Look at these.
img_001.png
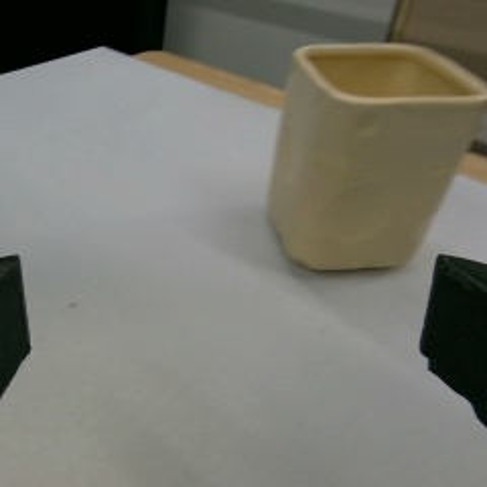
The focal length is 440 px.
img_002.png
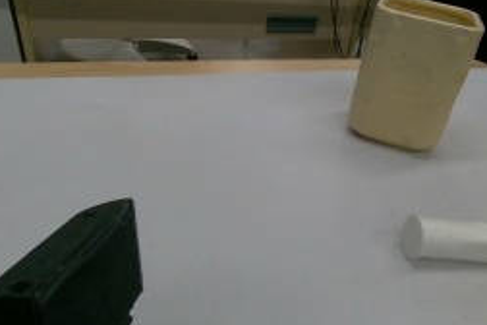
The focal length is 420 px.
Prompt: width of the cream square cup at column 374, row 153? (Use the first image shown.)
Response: 9.4 centimeters

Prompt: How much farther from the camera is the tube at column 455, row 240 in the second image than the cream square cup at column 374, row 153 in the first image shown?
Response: 4.2 centimeters

